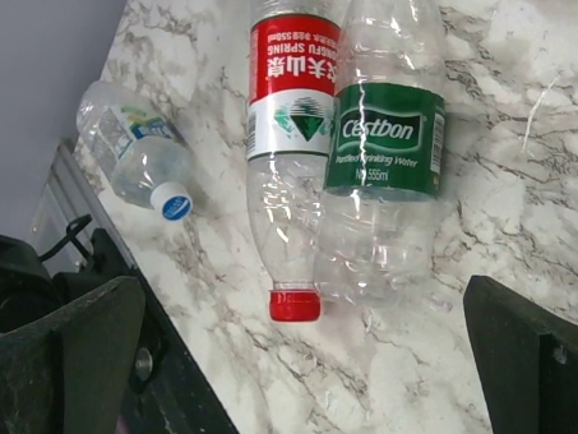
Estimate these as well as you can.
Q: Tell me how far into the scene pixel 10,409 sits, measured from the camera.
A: 9.0 cm.
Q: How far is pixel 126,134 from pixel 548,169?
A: 35.2 cm.
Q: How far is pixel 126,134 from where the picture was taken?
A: 49.1 cm.
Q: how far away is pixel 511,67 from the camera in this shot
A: 29.2 cm.
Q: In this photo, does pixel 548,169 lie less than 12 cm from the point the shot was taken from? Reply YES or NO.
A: NO.
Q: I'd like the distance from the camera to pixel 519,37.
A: 29.1 cm.
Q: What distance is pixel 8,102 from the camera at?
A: 70.4 cm.
